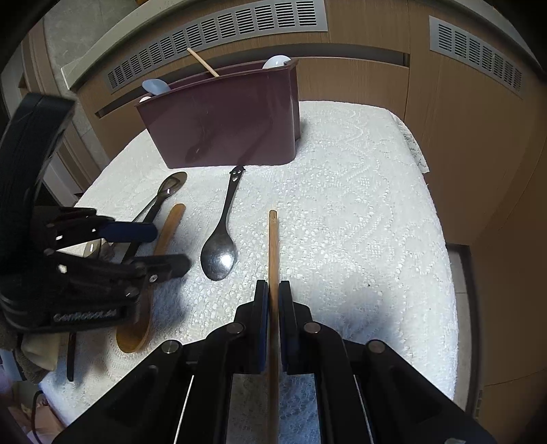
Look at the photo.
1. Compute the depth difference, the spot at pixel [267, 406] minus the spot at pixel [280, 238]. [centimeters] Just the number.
-7.1
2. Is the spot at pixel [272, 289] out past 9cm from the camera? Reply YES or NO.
YES
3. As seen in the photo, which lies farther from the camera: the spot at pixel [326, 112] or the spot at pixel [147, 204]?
spot at pixel [326, 112]
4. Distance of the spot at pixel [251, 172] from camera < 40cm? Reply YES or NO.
YES
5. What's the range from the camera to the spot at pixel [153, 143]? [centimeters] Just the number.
33.5
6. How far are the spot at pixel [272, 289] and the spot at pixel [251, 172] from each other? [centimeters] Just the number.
13.5
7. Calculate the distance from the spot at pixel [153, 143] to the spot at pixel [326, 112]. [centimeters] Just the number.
32.3
